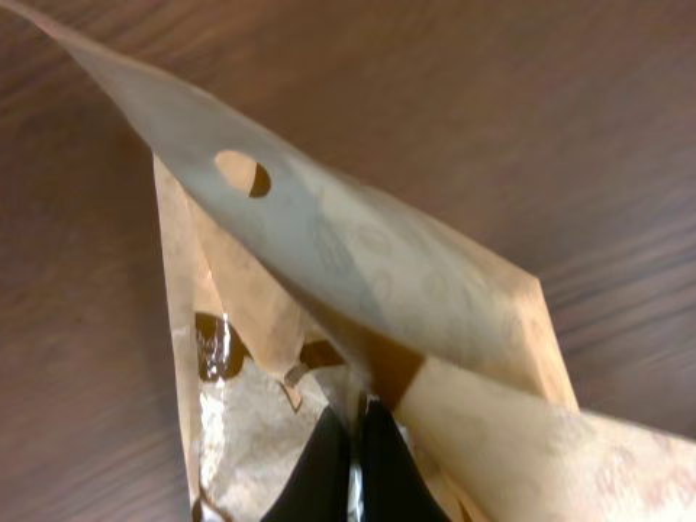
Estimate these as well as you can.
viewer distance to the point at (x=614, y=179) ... 7.1 inches
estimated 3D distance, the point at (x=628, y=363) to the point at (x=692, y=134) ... 3.7 inches
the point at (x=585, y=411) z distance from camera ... 7.4 inches
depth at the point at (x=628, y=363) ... 7.4 inches
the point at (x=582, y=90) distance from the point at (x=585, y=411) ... 5.0 inches
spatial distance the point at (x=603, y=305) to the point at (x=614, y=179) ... 2.0 inches
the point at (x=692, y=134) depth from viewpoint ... 7.0 inches
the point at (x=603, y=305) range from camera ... 7.3 inches
